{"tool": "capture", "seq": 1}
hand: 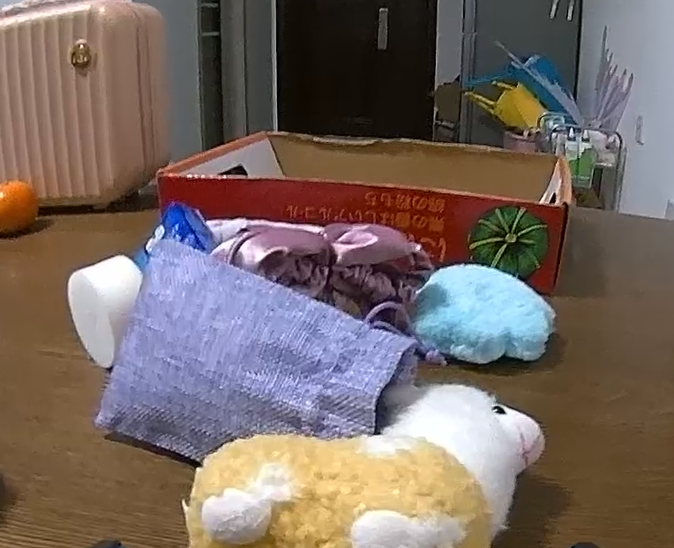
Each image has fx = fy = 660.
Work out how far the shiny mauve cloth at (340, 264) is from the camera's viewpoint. The shiny mauve cloth at (340, 264) sits about 14.2 inches away.
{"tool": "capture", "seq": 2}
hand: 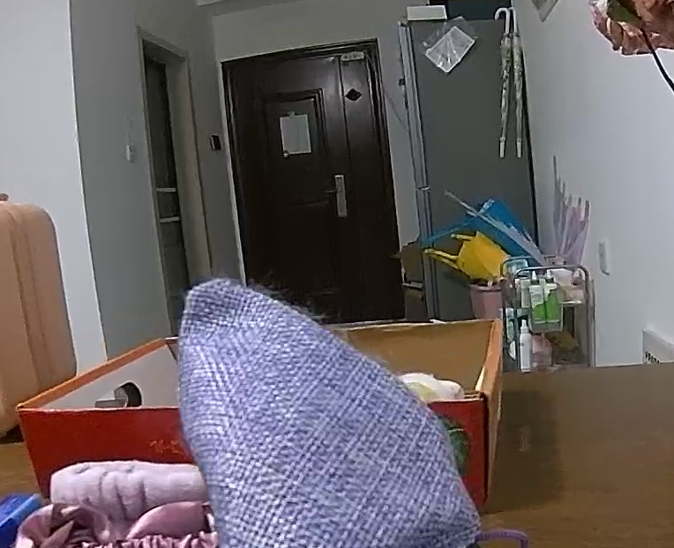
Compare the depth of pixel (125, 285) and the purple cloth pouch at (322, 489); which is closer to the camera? Closer: the purple cloth pouch at (322, 489)
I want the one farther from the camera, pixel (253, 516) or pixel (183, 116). It would be pixel (183, 116).
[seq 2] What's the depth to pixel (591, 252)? I'd say 78.2 inches.
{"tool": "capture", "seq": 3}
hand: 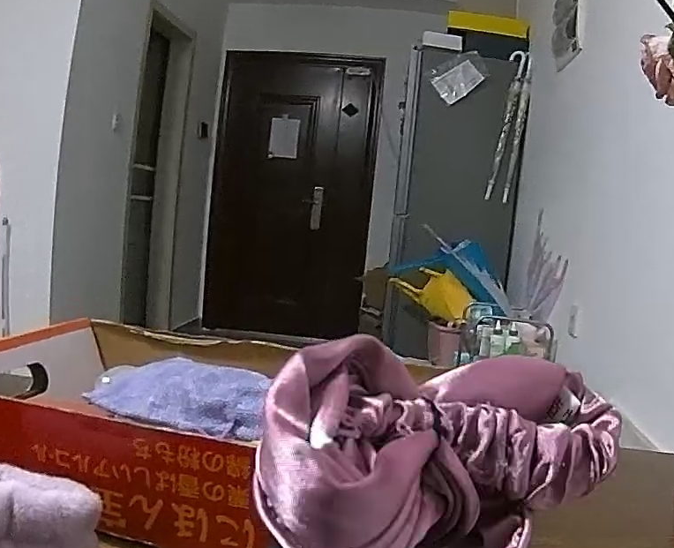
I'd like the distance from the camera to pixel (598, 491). Pixel (598, 491) sits about 17.4 inches away.
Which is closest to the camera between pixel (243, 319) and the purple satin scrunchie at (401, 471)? Looks like the purple satin scrunchie at (401, 471).
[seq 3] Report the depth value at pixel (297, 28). I'd estimate 187.9 inches.
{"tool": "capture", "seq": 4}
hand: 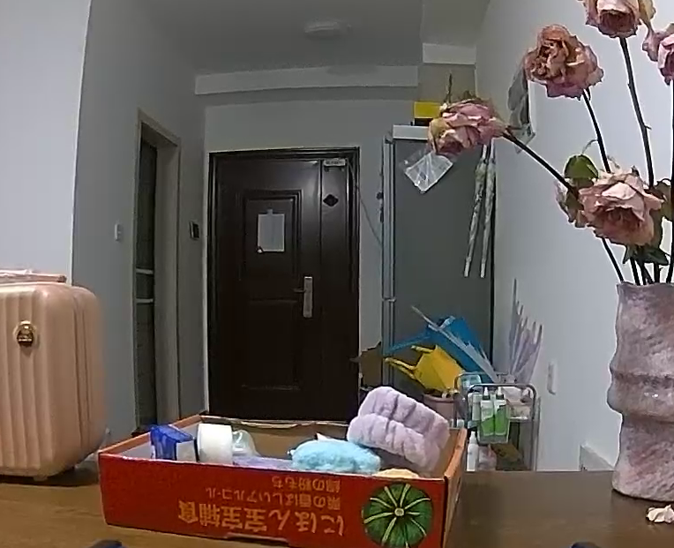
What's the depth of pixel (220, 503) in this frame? Around 21.4 inches.
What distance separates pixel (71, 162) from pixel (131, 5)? Somewhere around 47.5 inches.
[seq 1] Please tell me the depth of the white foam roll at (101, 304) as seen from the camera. The white foam roll at (101, 304) sits about 13.7 inches away.
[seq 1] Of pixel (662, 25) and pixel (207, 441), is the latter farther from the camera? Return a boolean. false
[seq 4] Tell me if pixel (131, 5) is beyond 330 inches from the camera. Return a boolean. false
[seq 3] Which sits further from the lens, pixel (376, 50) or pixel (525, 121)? The farther one is pixel (376, 50).
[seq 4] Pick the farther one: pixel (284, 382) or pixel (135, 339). Probably pixel (284, 382).
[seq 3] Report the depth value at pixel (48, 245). The camera is 107.4 inches from pixel (48, 245).
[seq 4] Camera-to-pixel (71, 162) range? I'd estimate 117.3 inches.
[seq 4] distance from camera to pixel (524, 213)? That's 101.3 inches.
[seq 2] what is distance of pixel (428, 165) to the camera Roughly 121.6 inches from the viewpoint.
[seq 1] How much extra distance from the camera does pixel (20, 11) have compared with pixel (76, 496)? It's 17.5 inches farther away.
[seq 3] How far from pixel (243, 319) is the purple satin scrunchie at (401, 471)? roughly 195.3 inches
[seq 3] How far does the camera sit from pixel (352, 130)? It's about 190.4 inches away.
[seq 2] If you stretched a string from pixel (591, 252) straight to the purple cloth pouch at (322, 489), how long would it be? I'd say 80.4 inches.
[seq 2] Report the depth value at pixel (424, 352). 22.8 inches from the camera.
